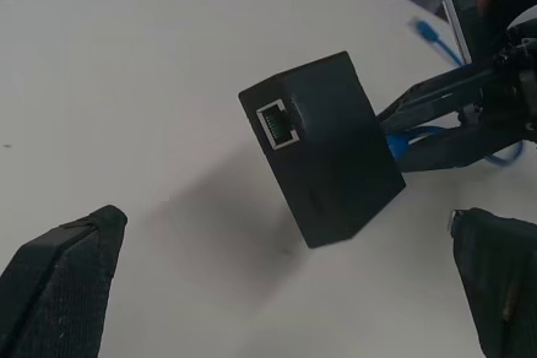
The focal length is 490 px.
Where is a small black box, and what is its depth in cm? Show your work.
Pixel: (314, 123)
Opposite edges: (291, 70), (361, 228)
Size in the image = √((361 - 291)² + (228 - 70)²) = 173 px
Actual size ≈ 5.7 cm
Depth = focal length × actual size / size in the image = 490 × 5.7 / 173 = 16.1 cm
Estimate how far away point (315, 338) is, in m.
0.187
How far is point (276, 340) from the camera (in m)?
0.180
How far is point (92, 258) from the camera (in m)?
0.085
